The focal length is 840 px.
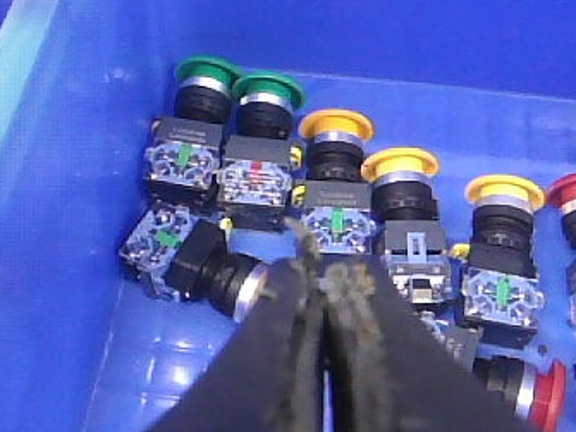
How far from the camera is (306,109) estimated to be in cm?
45.9

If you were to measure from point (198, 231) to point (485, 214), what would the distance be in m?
0.14

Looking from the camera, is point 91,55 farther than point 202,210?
No

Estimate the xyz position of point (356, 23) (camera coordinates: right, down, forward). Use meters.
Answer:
(0.036, -0.100, 0.429)

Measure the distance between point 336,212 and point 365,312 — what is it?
0.983 ft

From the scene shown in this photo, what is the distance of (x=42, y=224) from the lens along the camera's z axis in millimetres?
299

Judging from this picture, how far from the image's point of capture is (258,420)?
2.96 inches

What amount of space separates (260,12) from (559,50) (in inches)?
6.19

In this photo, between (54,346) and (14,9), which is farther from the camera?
(54,346)

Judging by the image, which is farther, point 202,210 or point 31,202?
point 202,210

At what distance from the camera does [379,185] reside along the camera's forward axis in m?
0.40

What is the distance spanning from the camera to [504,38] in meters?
0.43

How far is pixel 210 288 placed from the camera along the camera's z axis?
386 mm

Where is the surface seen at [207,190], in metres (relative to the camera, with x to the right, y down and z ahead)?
(-0.039, -0.012, 0.405)

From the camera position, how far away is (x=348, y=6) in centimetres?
41.9

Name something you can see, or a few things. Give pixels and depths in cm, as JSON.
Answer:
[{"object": "supply crate", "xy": [45, 92], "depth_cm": 28.9}]

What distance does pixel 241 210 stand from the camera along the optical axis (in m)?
0.41

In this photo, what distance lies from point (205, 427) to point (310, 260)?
0.05 meters
